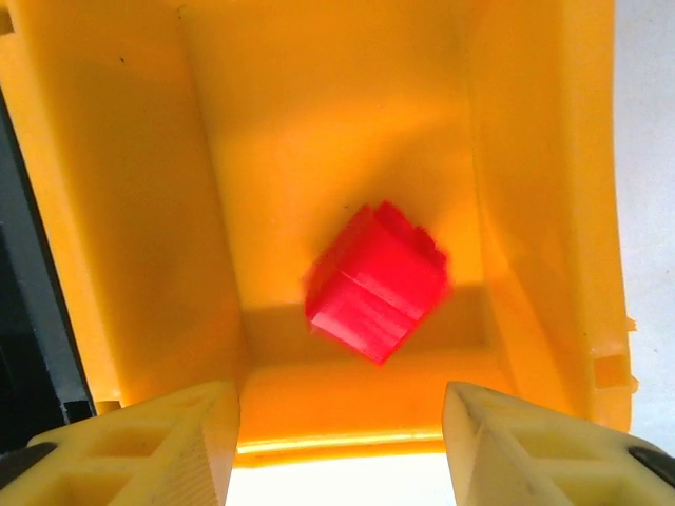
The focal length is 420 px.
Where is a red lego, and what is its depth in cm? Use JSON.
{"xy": [378, 279], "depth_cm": 12.5}
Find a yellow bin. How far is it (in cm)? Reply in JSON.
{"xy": [205, 139], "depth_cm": 15.4}
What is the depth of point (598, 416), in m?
0.089
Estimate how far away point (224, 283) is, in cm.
15.5
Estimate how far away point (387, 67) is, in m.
0.144
